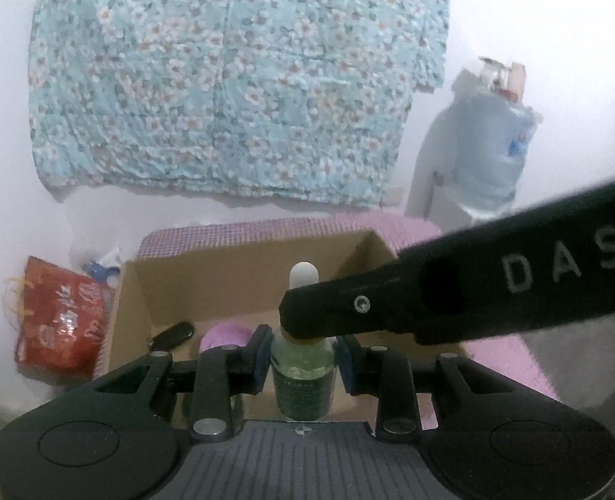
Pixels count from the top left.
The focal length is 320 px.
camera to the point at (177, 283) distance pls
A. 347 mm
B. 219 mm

A.

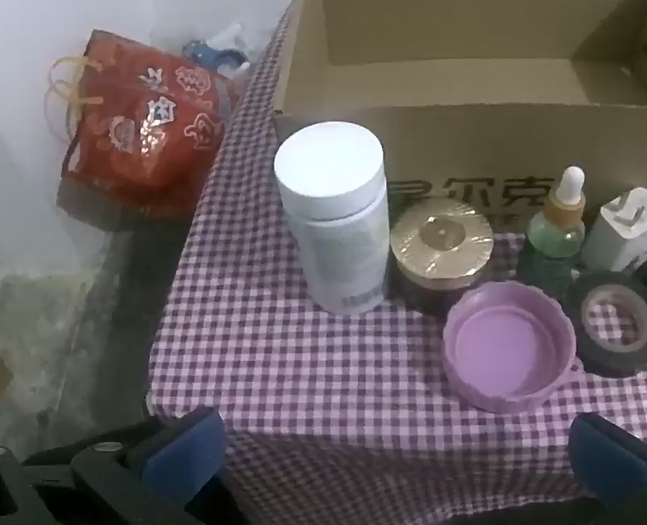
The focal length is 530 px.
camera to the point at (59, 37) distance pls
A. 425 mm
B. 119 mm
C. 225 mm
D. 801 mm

D.

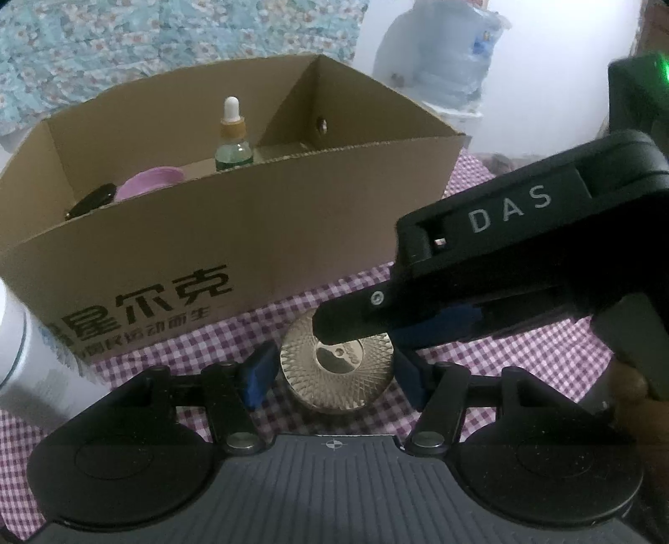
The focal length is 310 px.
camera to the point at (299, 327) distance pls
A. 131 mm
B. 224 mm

A.

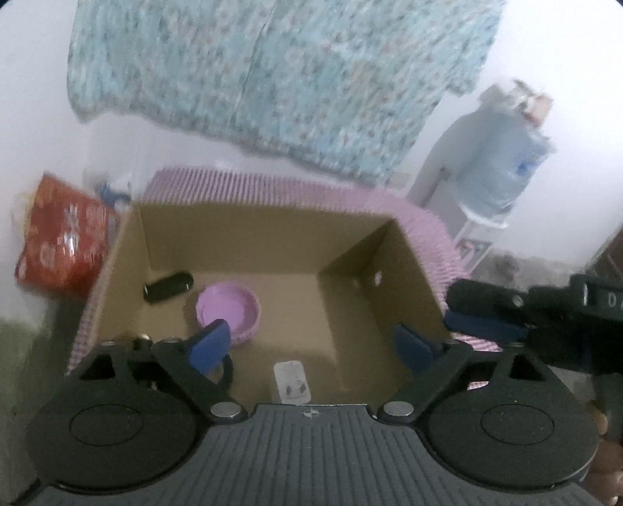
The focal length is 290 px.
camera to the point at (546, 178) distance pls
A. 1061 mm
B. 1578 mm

A.

